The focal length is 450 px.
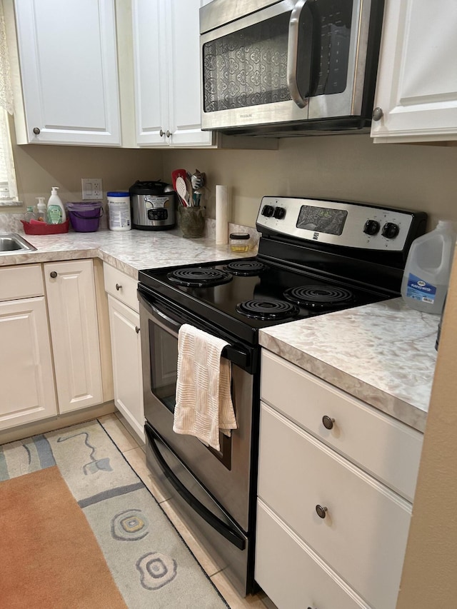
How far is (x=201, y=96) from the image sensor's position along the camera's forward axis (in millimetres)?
1749

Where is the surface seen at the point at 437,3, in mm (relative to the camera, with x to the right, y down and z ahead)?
(430, -619, 926)

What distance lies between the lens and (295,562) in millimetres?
1131

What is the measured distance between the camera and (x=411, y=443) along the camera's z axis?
2.59 ft

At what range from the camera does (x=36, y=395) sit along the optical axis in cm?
213

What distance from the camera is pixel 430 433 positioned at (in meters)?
0.65

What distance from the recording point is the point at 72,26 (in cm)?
213

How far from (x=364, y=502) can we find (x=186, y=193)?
1.80m

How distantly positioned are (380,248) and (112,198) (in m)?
1.66

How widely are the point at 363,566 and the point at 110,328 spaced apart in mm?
1610

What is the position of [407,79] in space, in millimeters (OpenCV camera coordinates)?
(404, -508, 1016)

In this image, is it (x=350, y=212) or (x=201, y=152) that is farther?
(x=201, y=152)

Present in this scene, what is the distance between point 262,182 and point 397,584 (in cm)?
161

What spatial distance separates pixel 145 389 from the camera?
1814 mm

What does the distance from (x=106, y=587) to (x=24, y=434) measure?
1.01 m

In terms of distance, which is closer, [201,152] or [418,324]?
[418,324]

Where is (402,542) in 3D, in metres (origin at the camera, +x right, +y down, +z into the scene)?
(0.32, 0.44, 0.82)

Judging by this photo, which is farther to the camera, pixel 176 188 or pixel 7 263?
pixel 176 188

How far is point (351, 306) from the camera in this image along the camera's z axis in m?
1.29

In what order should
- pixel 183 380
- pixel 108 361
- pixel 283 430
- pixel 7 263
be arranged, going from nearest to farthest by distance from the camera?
1. pixel 283 430
2. pixel 183 380
3. pixel 7 263
4. pixel 108 361

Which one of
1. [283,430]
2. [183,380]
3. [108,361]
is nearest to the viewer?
[283,430]

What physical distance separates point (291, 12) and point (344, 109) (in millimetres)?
311

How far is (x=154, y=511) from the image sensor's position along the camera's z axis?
1.74 metres
